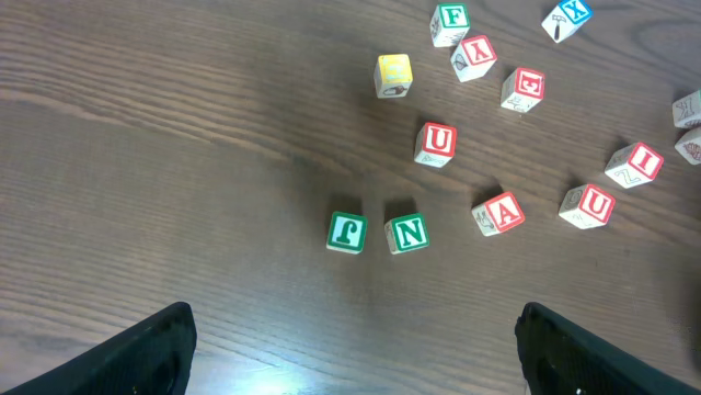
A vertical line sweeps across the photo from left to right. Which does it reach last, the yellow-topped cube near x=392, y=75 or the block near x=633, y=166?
the block

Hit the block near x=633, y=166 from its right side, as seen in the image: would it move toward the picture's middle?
yes

